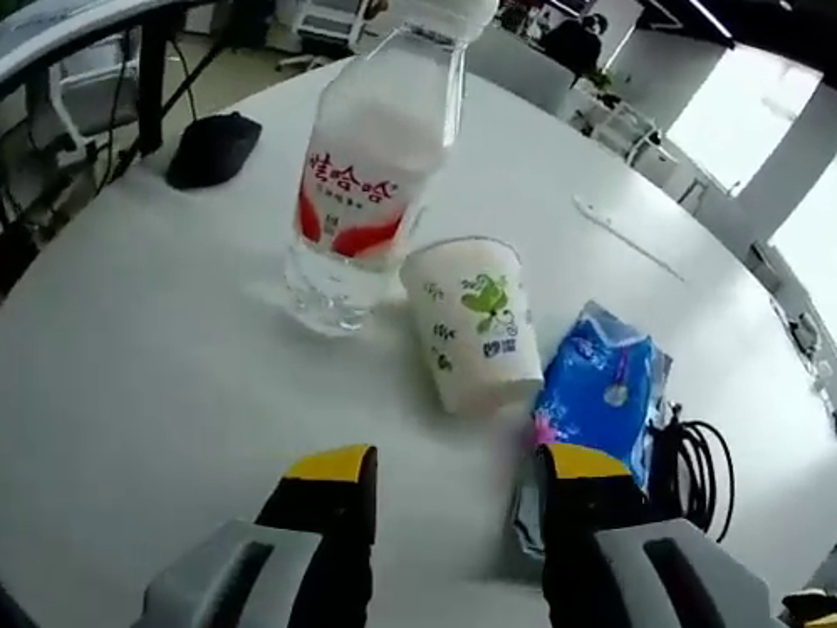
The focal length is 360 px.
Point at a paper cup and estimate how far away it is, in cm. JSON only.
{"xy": [473, 321], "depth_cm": 16.5}
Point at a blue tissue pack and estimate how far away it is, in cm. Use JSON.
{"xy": [599, 397], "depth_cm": 21.1}
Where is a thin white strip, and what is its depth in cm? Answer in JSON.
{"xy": [601, 217], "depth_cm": 49.8}
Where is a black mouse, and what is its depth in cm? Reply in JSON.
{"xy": [213, 148], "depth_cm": 19.2}
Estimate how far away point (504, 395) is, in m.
0.17
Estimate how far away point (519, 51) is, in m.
0.90
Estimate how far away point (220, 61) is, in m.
1.92
